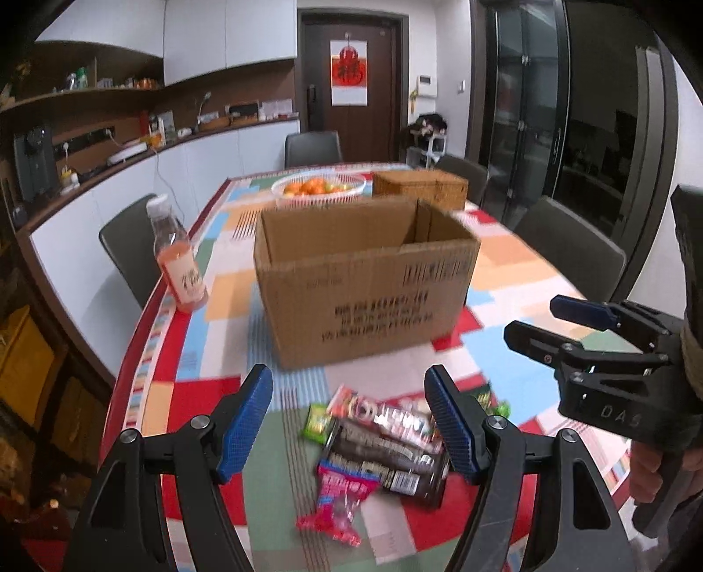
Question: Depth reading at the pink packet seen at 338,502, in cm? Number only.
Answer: 18.1

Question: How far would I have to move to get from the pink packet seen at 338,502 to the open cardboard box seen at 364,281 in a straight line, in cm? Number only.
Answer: 20.2

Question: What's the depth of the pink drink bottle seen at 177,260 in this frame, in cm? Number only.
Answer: 34.9

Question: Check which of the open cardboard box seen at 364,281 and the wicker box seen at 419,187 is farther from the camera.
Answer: wicker box

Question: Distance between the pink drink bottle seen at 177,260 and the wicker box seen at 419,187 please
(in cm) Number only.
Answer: 57.4

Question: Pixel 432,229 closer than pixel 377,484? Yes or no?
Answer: No.

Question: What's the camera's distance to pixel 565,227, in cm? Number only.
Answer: 55.4

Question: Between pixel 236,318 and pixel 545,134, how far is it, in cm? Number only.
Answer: 180.1

